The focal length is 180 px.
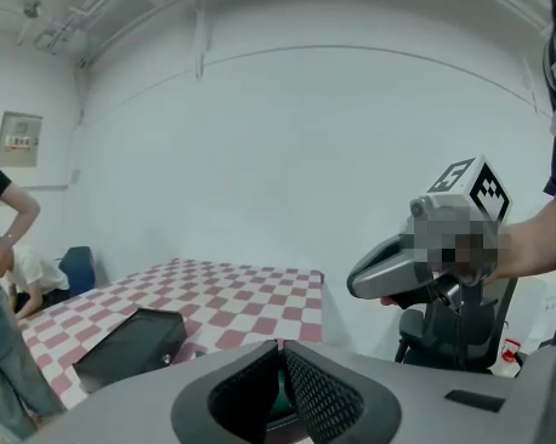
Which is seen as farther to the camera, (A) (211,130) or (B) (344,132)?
(A) (211,130)

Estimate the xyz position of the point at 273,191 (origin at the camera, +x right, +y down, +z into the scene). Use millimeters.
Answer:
(-24, -176, 1040)

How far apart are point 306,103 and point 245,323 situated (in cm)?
112.9

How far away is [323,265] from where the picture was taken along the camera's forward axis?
101.1cm

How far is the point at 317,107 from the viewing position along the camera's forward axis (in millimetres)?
965

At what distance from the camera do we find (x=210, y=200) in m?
1.130

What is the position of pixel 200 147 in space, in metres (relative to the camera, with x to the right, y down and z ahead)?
(-0.496, -0.495, 1.125)

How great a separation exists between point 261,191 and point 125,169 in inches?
49.44

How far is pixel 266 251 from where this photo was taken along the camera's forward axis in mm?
1073

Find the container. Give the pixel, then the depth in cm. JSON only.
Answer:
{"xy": [129, 347], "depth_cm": 26.7}

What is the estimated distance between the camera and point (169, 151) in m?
1.183

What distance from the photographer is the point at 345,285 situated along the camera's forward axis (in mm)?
993

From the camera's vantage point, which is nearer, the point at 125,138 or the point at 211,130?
the point at 211,130

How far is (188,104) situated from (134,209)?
91.4cm

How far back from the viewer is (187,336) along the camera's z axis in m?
0.412

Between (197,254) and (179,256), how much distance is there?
0.174 m

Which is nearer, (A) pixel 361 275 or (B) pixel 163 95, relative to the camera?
(A) pixel 361 275

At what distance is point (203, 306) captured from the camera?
0.588 m

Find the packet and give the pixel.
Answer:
(278, 404)
